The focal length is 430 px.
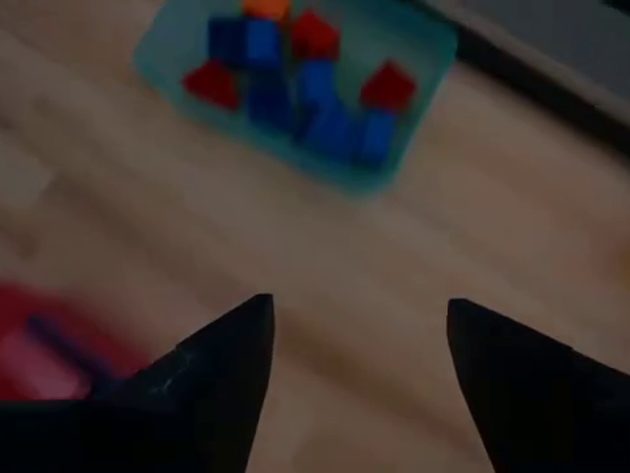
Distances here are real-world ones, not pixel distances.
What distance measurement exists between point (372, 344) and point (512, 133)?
201 mm

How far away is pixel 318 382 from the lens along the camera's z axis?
30.8 cm

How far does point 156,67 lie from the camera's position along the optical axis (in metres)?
0.289

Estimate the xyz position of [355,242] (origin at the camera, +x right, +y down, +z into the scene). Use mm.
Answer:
(30, 5, 323)

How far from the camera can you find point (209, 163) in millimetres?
332

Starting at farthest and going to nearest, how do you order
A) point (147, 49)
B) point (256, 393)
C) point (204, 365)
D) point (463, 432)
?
point (463, 432) → point (147, 49) → point (256, 393) → point (204, 365)

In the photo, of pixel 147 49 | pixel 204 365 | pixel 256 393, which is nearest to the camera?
pixel 204 365

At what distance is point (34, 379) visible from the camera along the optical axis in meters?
0.278

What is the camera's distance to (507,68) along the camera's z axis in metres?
0.332

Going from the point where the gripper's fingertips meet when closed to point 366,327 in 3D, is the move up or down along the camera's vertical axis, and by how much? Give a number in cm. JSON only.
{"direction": "down", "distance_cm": 4.8}

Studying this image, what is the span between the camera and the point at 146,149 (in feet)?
1.092

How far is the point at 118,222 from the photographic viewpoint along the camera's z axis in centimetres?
32.4

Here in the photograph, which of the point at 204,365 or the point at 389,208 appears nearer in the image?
the point at 204,365

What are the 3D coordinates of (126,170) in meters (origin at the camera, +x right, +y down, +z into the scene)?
(-0.145, -0.051, 0.330)

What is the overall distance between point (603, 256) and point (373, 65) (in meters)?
0.234

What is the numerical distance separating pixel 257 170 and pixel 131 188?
0.097m

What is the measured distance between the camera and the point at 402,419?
304 millimetres

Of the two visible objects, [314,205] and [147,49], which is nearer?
[147,49]

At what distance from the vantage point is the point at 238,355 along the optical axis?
0.076m

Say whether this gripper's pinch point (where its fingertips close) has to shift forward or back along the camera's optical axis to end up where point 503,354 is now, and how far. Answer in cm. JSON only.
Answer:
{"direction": "back", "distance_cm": 3.0}

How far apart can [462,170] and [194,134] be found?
212 mm

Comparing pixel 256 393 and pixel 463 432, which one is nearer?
pixel 256 393

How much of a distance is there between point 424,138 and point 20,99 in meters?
0.320

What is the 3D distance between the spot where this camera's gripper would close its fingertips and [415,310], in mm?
219

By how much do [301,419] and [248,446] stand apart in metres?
0.236

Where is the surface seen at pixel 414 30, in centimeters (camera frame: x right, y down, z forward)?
(7.0, -14.5, 29.9)

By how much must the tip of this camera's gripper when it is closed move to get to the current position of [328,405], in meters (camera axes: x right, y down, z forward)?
(-0.003, 0.102, 0.197)
